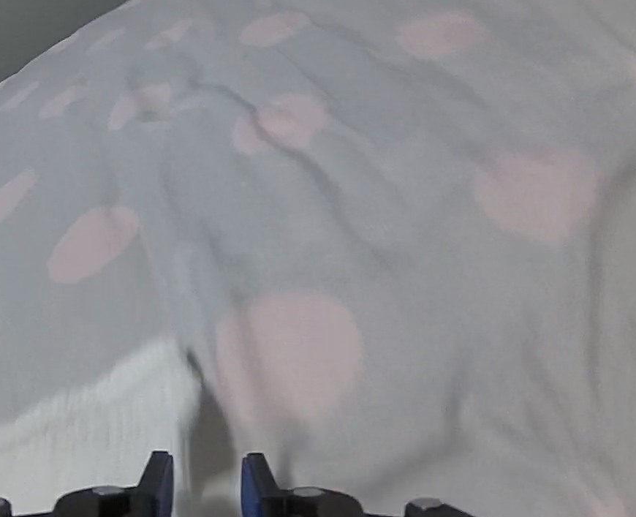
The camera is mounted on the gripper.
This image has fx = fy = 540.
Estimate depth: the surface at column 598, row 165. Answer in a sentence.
The distance between the lens and the surface at column 598, row 165 is 0.251 meters.
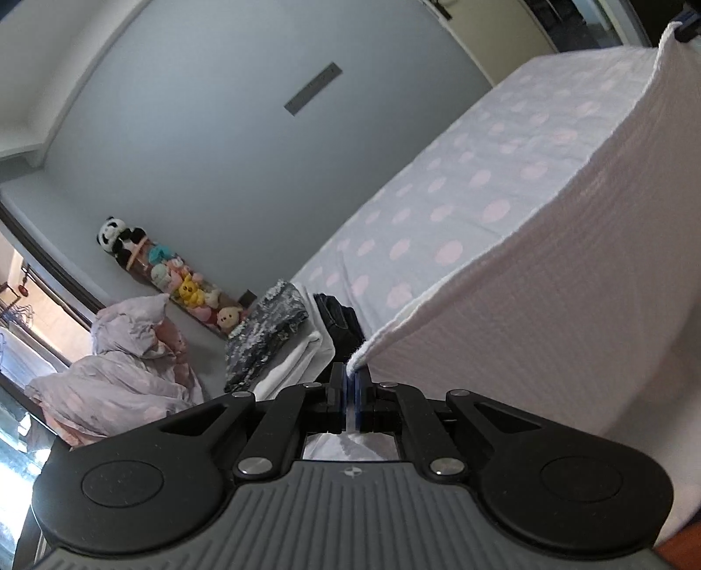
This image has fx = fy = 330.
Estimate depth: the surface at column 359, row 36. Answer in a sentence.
The distance between the lens and the surface at column 359, row 36 is 1.492 meters.
